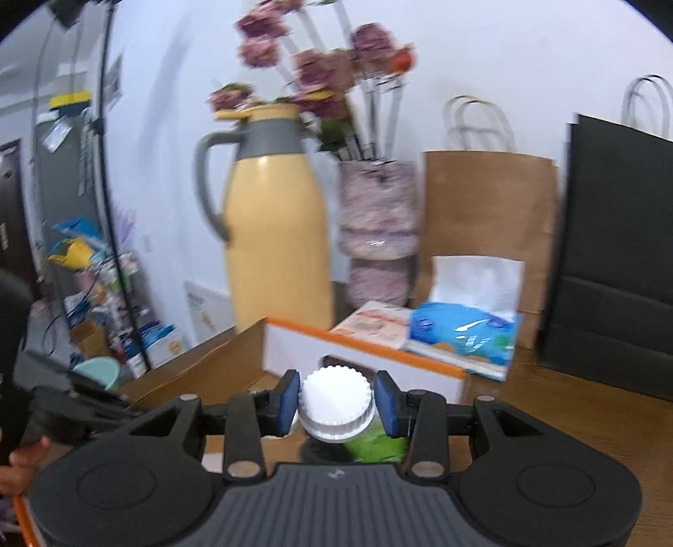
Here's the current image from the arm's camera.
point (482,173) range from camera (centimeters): 37.5
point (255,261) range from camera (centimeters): 34.5
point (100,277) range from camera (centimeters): 140.1
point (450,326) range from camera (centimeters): 35.4
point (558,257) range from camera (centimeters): 32.8
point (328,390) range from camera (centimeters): 12.6
